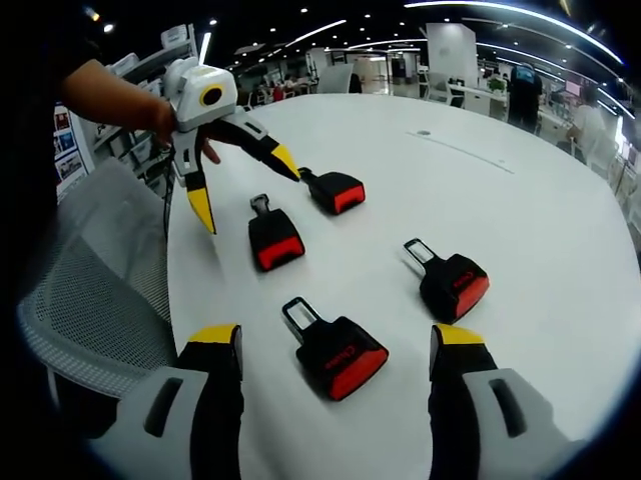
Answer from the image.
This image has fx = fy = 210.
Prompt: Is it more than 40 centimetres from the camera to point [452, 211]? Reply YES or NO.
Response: NO

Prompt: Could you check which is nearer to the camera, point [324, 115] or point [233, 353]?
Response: I'd say point [233, 353].

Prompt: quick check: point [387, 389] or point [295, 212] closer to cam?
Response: Point [387, 389] is closer.

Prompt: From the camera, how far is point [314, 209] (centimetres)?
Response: I'd estimate 28.2 centimetres.

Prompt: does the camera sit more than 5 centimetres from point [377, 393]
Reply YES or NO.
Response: YES

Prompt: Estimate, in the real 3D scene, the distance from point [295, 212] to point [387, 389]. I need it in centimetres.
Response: Just about 23.3 centimetres.

